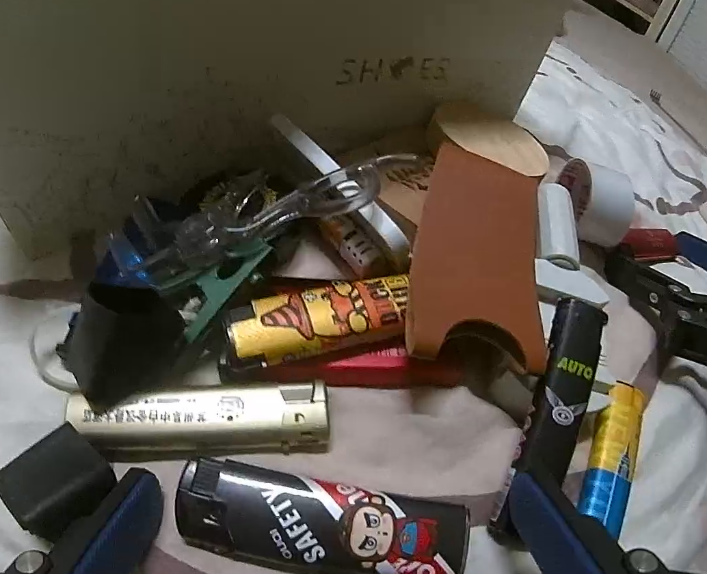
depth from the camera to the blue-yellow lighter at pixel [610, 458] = 12.0 centimetres
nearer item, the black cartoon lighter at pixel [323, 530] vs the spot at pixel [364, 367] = The black cartoon lighter at pixel [323, 530]
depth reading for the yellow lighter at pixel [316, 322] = 12.4 centimetres
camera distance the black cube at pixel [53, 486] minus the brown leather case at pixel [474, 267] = -6.3 centimetres
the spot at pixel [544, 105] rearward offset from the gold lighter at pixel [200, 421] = 19.4 centimetres
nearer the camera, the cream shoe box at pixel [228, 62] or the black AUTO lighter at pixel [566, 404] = The black AUTO lighter
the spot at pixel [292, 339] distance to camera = 11.9 centimetres
